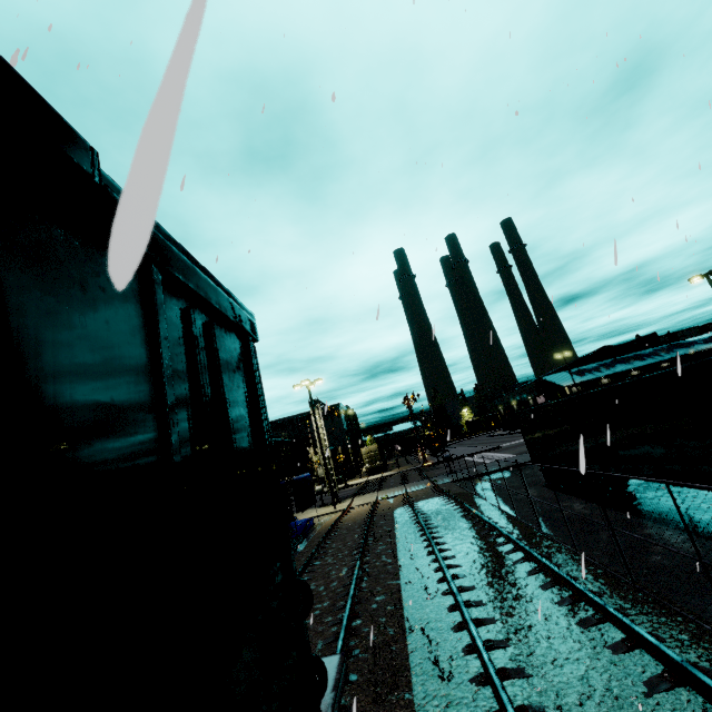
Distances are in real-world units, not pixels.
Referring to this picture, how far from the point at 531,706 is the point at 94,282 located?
6.25 m

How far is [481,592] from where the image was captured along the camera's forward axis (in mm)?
7605

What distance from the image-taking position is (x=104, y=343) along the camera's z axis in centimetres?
147

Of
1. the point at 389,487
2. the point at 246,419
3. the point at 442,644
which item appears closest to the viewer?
the point at 246,419

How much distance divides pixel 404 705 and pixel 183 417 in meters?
5.82

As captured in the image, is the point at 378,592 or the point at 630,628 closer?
the point at 630,628

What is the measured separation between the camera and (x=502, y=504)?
15.4 meters

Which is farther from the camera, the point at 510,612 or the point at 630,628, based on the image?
the point at 510,612

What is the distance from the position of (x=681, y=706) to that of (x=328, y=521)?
2064 centimetres

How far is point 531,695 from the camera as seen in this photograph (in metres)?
4.52

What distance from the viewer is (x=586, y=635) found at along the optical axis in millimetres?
5387

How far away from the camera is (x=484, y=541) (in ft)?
35.5

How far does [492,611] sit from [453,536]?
5.50 m

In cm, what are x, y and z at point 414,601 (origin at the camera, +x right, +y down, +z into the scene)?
(134, 565, 820)

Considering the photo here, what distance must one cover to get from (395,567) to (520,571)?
398cm

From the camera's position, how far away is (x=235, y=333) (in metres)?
3.02

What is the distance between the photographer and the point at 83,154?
1387 millimetres

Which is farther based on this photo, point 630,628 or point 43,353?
point 630,628

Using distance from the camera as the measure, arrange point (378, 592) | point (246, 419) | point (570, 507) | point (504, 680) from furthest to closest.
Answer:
point (570, 507)
point (378, 592)
point (504, 680)
point (246, 419)

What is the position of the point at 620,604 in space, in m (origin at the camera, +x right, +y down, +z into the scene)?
(4.40, 4.14, 5.93)

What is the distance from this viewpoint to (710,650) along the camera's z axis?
455 cm

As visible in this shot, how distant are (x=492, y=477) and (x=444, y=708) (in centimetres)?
2249

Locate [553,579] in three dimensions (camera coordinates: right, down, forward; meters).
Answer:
(3.97, 4.48, 7.15)
